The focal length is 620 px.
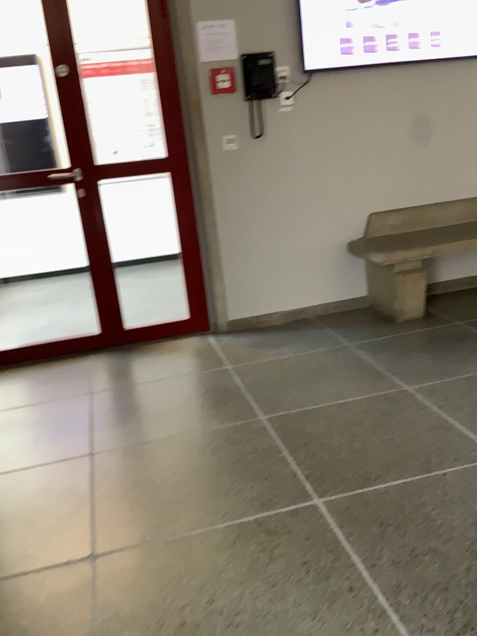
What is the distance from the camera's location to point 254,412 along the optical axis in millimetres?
2725

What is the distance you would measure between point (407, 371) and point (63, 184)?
2156 mm

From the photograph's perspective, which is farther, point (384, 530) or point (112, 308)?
point (112, 308)

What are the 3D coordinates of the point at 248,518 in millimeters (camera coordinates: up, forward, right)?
(-644, 1986, 32)

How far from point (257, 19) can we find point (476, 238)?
1887mm

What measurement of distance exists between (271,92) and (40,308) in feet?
6.18

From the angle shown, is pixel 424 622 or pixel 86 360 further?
pixel 86 360

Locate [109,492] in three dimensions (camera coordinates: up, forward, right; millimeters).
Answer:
(-621, 2211, -457)

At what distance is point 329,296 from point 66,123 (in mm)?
1916

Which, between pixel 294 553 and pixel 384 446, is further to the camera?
pixel 384 446

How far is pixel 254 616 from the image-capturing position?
1.58m

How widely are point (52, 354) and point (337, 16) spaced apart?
261 cm

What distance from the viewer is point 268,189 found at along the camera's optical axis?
379cm

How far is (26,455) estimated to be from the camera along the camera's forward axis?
2.57 metres

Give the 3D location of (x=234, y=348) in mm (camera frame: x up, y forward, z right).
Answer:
(-178, 3602, -27)

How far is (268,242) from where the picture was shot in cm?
388

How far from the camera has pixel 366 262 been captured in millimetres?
3742

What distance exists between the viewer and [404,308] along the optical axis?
12.0 feet

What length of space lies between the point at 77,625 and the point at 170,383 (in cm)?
161

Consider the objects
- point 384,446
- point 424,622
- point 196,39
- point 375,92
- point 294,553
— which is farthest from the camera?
point 375,92

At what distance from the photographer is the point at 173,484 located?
2223 millimetres

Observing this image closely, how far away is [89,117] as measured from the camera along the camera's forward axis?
3507mm

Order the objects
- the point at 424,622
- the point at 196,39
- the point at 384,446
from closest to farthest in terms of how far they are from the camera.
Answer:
1. the point at 424,622
2. the point at 384,446
3. the point at 196,39
